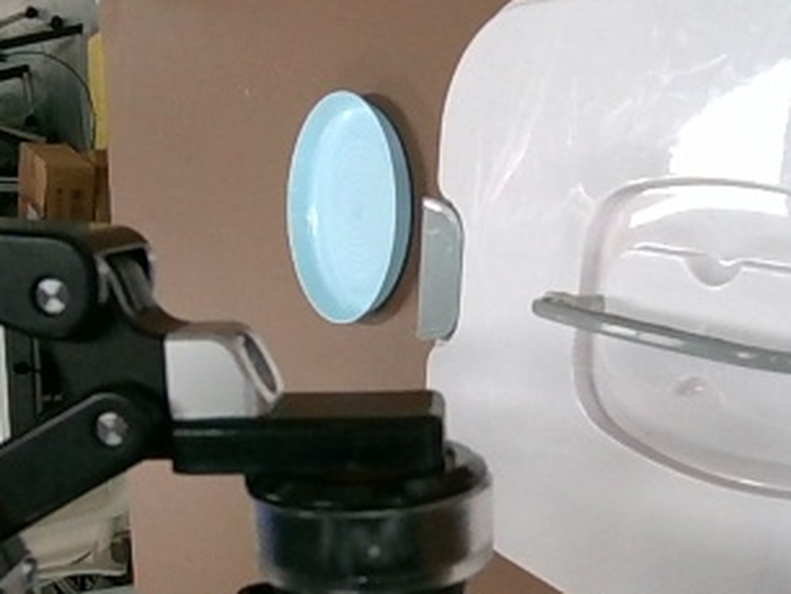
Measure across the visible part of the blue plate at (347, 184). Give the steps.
Physical span ≈ 18.3 cm
Edge pixels: (350, 94), (350, 321)
Apparent span = 321 - 94 = 227 px
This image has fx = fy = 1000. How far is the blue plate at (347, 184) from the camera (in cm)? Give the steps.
Depth = focal length × physical span / apparent span = 1000 × 18.3 / 227 = 80.6 cm
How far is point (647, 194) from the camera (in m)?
0.352
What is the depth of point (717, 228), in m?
0.329
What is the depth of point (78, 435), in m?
0.179
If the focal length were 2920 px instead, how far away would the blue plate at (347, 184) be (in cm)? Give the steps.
Depth = focal length × physical span / apparent span = 2920 × 18.3 / 227 = 235.4 cm
